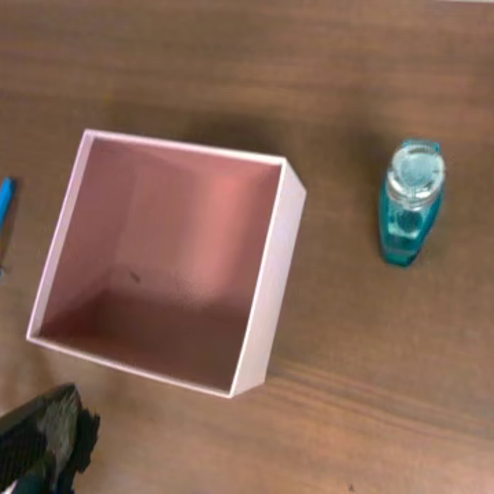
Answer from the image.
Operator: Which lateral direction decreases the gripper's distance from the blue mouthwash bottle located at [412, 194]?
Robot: Right
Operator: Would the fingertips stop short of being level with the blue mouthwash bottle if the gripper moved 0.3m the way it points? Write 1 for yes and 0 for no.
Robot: 0
